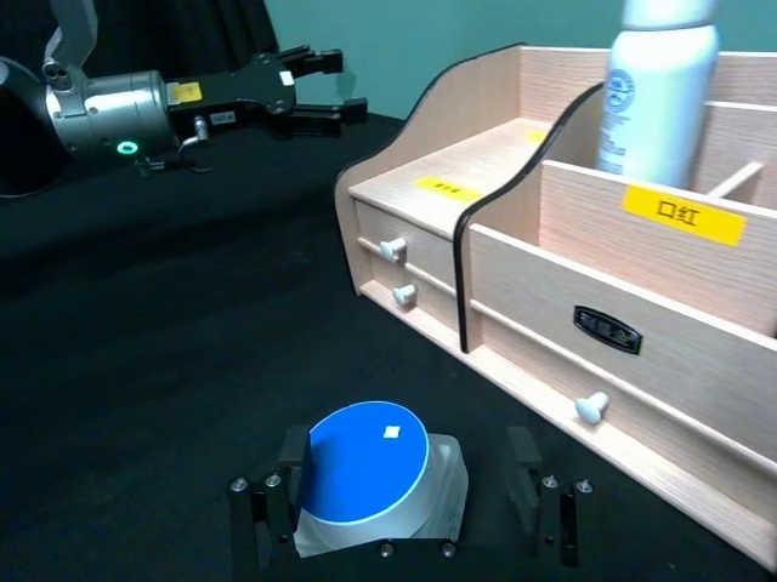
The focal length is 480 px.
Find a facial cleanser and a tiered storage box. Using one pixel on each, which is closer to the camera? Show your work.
Facial cleanser: at (656, 91), depth ≈ 20.6 cm
Tiered storage box: at (571, 243), depth ≈ 26.2 cm
Compare the depths: 20.6 < 26.2
Closer to the camera: facial cleanser
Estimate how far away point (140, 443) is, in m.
0.27
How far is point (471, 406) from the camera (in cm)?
25.9
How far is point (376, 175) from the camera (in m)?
0.33
